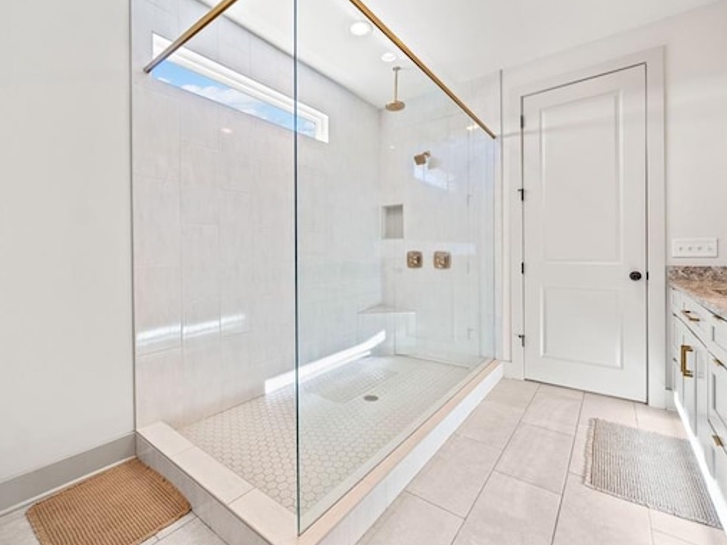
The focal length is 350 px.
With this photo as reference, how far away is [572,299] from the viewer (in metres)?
2.71

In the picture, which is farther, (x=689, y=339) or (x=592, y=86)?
(x=592, y=86)

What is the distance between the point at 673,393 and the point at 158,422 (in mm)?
3210

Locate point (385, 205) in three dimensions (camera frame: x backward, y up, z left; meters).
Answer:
(-2.36, 0.44, -0.15)

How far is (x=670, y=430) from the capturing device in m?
2.08

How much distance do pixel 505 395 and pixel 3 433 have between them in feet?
9.30

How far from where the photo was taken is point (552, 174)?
275 centimetres

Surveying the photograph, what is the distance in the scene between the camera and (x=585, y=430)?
209 cm

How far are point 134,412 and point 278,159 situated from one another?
5.82ft

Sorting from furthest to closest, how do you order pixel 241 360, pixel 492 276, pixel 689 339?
1. pixel 492 276
2. pixel 241 360
3. pixel 689 339

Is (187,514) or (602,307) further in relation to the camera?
(602,307)

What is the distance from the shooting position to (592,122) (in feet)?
8.52

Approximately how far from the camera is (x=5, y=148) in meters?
1.45

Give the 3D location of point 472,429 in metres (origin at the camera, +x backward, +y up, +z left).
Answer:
(-2.12, -0.95, -0.66)

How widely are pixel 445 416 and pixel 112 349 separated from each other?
1800mm

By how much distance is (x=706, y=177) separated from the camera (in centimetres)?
226

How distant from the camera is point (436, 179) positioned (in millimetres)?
2681

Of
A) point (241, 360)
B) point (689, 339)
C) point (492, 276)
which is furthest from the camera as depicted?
point (492, 276)

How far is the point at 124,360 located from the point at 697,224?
3.52 metres

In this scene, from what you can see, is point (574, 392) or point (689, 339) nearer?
point (689, 339)

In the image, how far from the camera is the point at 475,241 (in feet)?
9.77

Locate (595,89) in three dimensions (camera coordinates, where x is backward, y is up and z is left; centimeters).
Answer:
(-258, 133, -170)

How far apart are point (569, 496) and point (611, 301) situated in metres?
1.58
